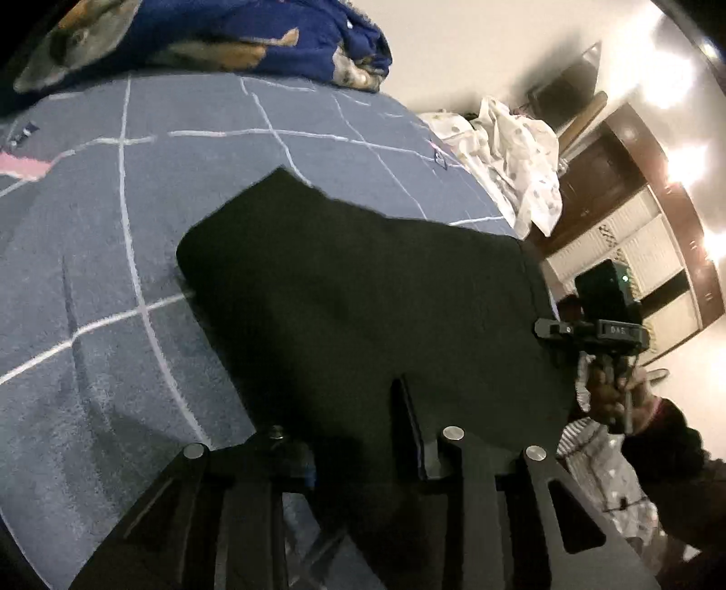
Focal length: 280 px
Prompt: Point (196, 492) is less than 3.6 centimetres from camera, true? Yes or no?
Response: No

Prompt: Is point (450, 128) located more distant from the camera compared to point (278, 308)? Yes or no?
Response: Yes

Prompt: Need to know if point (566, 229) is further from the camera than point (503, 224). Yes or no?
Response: Yes

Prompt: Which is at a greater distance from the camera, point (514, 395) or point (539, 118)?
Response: I'd go with point (539, 118).

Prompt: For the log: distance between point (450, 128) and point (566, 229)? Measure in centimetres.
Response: The distance is about 331.2 centimetres.

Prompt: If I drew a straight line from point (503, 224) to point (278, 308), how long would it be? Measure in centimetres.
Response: They're about 48.1 centimetres apart.

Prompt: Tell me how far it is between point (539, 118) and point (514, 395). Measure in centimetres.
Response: It's about 174.3 centimetres.

